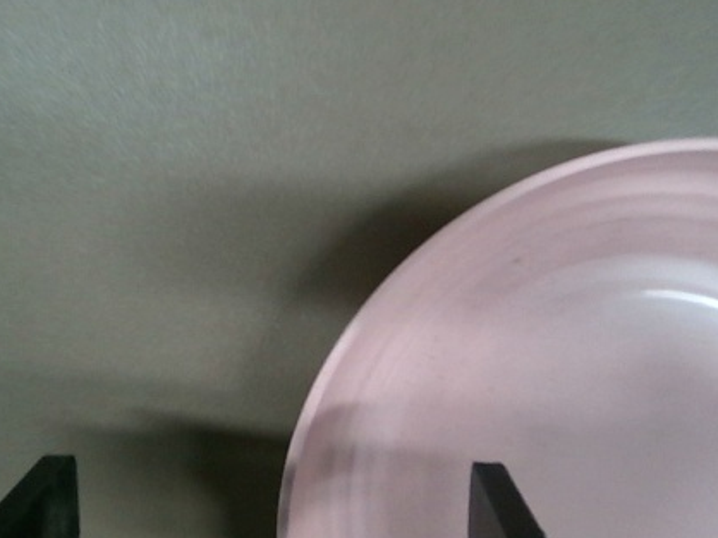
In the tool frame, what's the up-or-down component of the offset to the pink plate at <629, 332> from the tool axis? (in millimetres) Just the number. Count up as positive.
38
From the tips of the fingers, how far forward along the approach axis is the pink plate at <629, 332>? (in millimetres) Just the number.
17
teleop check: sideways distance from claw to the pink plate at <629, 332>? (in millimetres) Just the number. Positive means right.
94
